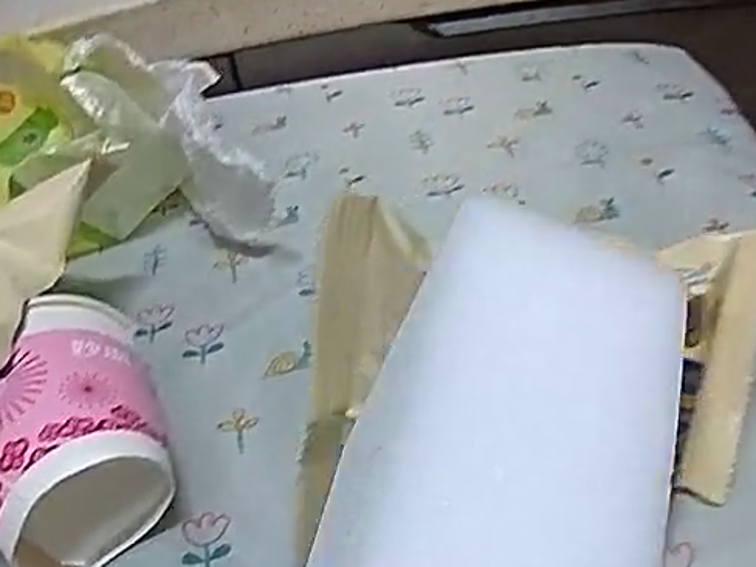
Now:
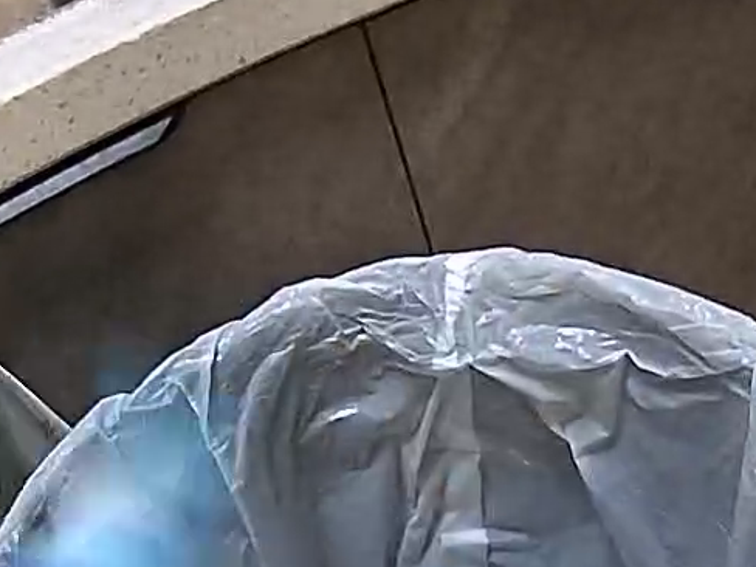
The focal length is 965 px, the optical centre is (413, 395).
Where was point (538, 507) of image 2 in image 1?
out of view
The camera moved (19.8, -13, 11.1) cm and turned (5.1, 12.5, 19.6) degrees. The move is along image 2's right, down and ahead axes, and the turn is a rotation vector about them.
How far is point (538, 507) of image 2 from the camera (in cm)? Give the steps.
Same point in image 1: out of view, so can't triangulate
Estimated depth ≈ 36.4 cm
